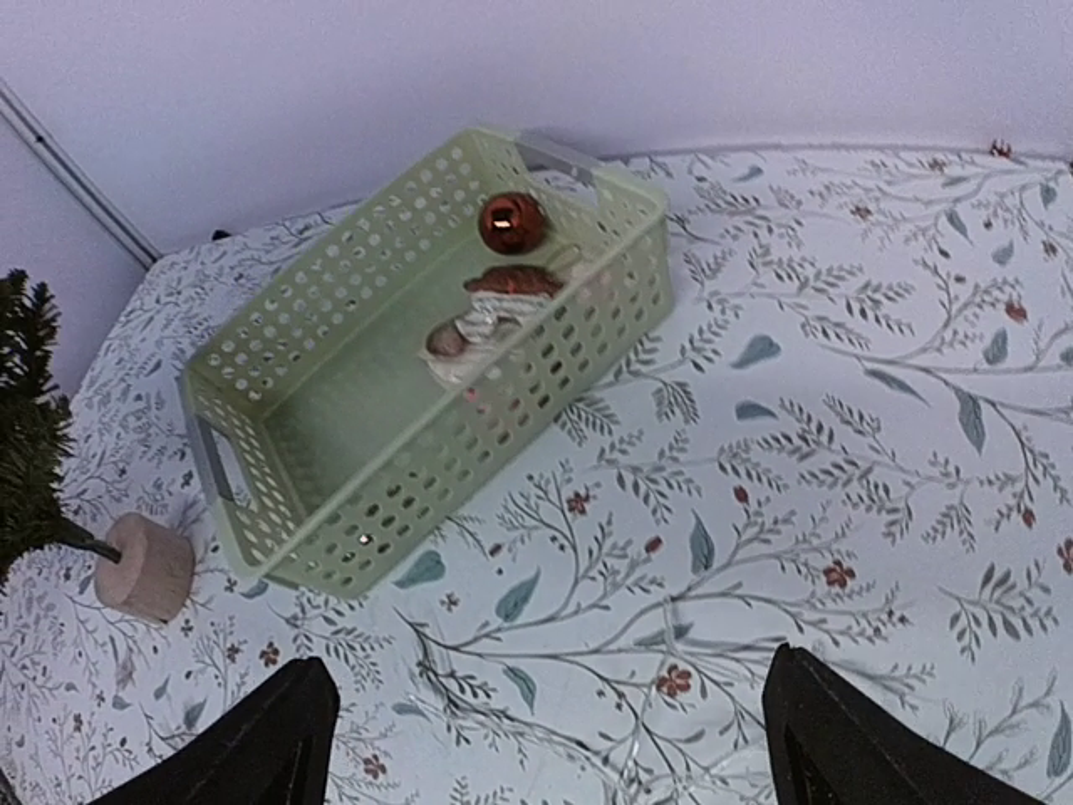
(1) What would you say the width of the red ball is? Tell me briefly.
Solution: About 4.8cm, judging by the image.
(2) What's the range from the camera to the red ball? Tell me briefly.
Solution: Looks like 38.9cm.
